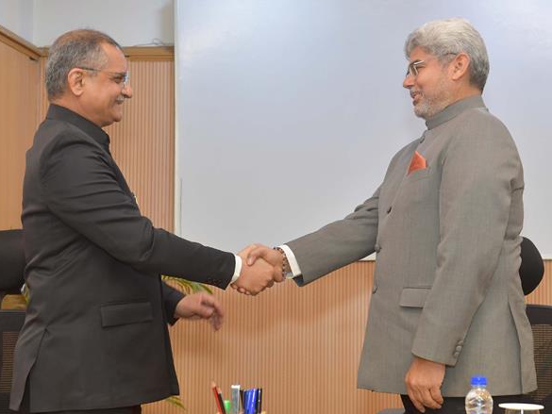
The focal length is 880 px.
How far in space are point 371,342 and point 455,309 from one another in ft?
1.00

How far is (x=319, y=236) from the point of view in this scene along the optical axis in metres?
2.89

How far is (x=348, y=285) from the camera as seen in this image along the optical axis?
4285 millimetres

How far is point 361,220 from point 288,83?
1.53 meters

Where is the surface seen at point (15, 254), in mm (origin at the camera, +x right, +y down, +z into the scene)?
(-776, 141, 2636)

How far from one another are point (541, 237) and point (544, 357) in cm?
137

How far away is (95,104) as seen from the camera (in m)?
2.55

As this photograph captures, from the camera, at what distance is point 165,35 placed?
4.46m

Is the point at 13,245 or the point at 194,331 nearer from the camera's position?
the point at 13,245

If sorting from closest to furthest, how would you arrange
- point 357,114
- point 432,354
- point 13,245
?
point 432,354, point 13,245, point 357,114

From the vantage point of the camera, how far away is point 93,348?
2302mm

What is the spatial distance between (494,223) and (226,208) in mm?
2198

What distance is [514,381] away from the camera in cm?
225

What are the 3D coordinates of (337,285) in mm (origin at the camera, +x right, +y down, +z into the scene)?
(300, 384, 4290)

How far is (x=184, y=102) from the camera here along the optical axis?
4294 mm

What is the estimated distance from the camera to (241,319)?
4.33 meters

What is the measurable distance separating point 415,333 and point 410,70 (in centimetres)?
78

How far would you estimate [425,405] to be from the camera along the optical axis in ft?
7.41

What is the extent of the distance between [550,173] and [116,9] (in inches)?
91.0

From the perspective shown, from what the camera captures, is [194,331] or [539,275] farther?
[194,331]

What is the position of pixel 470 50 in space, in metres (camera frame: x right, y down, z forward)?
(0.54, -0.44, 2.44)

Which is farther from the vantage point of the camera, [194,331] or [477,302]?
[194,331]

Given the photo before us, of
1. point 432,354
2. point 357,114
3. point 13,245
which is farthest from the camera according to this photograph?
point 357,114
